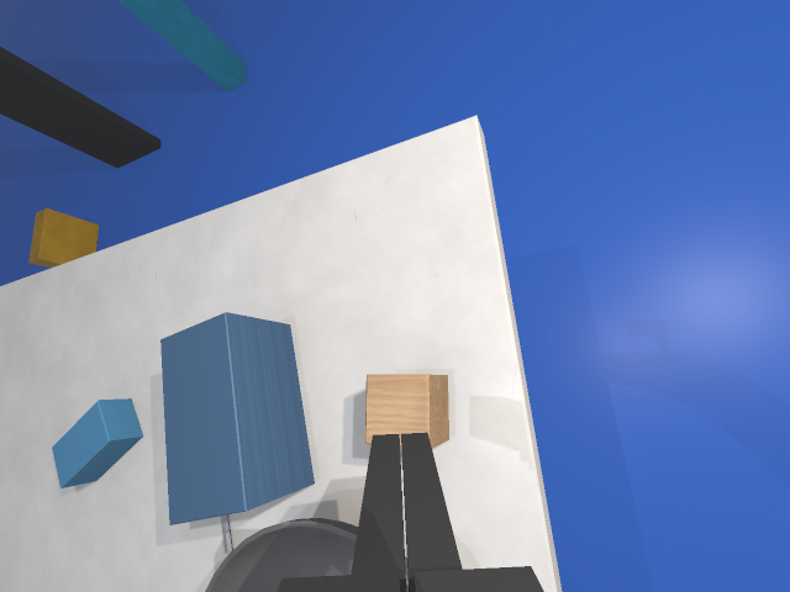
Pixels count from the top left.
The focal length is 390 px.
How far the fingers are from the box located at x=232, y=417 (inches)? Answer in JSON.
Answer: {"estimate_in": 5}
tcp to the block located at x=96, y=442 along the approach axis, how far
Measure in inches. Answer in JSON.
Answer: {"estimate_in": 8}
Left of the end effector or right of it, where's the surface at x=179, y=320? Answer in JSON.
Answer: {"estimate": "left"}
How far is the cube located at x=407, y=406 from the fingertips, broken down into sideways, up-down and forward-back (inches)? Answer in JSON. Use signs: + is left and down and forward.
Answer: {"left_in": 0, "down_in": 0, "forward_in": 3}
